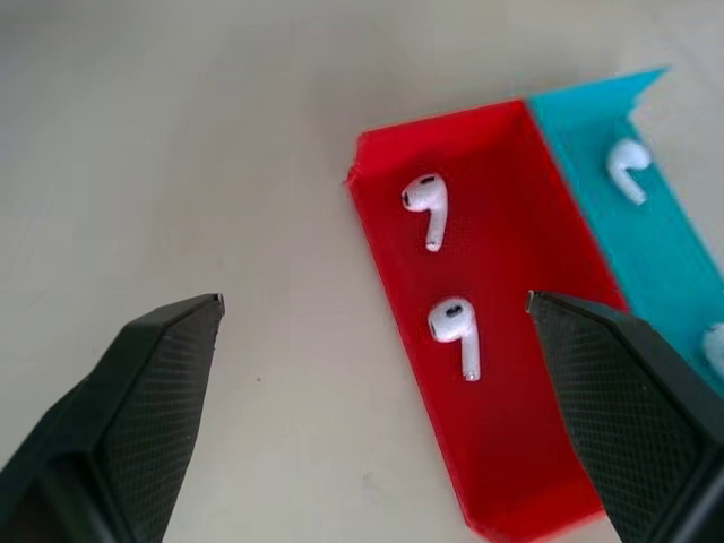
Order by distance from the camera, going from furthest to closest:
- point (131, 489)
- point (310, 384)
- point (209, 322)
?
point (310, 384), point (209, 322), point (131, 489)

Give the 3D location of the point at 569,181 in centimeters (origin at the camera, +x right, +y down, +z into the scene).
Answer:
(11.9, -5.0, 24.6)

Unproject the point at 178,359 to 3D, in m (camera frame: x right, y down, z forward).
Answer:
(-0.031, 0.015, 0.077)

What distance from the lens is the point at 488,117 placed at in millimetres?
221

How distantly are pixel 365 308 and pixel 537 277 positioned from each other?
89 mm

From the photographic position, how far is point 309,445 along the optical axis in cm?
19.8

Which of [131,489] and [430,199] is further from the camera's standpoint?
[430,199]

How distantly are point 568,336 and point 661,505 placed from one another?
0.105 ft

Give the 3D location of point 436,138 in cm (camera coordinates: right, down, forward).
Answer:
(4.0, -6.6, 22.3)

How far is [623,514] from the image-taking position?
69 mm

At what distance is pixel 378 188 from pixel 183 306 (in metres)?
0.16

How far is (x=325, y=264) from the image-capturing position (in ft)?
0.75

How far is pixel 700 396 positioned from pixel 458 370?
150mm

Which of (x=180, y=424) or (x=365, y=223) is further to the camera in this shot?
(x=365, y=223)

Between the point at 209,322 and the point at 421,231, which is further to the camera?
the point at 421,231

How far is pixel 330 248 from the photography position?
0.23 meters

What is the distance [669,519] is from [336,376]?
0.16 metres

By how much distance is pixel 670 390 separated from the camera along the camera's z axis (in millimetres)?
61

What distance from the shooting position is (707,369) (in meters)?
0.22

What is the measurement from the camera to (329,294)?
0.729 ft

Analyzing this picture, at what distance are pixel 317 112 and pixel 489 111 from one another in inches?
3.73

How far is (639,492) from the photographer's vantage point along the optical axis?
65mm

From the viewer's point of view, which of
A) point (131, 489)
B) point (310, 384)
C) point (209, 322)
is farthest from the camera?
point (310, 384)
